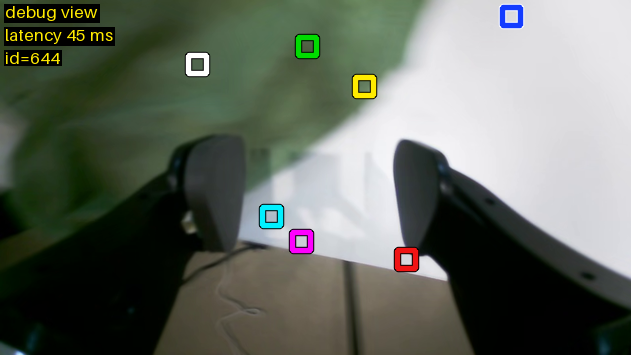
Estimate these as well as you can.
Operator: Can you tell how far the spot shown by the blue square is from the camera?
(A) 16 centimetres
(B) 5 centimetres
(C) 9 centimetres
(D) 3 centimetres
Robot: A
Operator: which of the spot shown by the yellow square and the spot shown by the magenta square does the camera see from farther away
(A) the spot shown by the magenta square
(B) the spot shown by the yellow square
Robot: A
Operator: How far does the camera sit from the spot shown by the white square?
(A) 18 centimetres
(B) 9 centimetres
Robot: A
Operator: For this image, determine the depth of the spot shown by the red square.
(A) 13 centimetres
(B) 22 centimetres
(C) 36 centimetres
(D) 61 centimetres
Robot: B
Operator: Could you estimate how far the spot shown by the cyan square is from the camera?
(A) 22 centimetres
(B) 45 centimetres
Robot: A
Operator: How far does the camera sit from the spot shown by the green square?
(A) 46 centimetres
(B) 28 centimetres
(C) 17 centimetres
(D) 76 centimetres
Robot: C
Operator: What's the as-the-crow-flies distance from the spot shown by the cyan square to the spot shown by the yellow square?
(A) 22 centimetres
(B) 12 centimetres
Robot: B
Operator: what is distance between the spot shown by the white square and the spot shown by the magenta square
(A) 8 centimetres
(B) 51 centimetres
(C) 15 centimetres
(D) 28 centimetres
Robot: C
